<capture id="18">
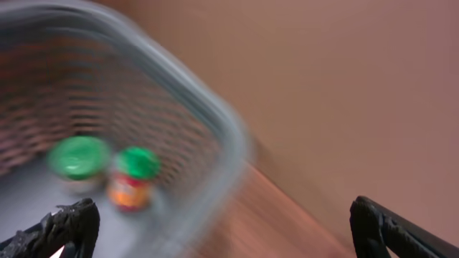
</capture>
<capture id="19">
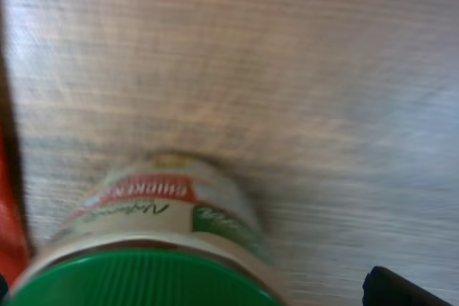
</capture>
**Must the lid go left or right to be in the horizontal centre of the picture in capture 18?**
right

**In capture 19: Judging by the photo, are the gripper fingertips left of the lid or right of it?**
right

